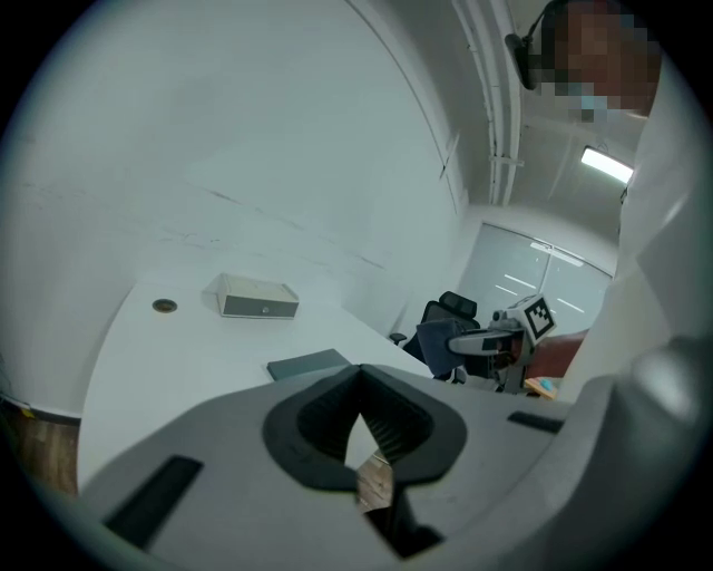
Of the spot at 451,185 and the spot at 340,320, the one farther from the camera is the spot at 451,185.
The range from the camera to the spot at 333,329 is 60.8 cm.
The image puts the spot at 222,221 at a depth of 38.2 cm.
